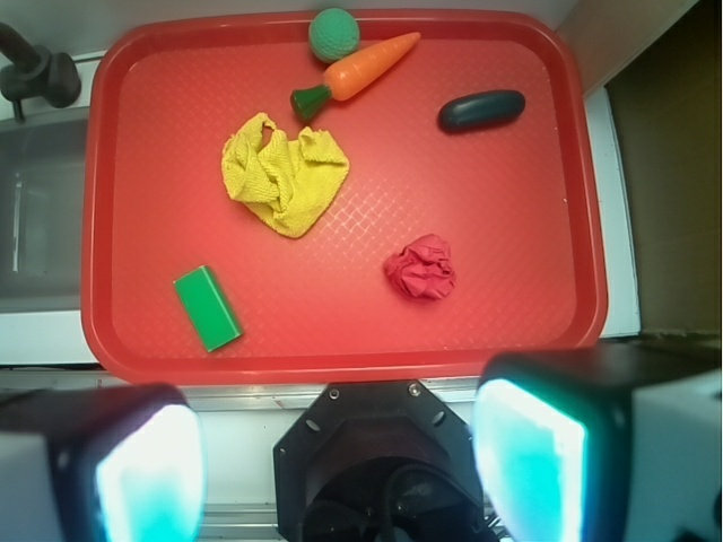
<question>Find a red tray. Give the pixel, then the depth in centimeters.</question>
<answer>(339, 346), 29 cm</answer>
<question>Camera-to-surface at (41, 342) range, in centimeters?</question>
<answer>29 cm.</answer>
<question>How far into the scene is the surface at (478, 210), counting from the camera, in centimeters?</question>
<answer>31 cm.</answer>
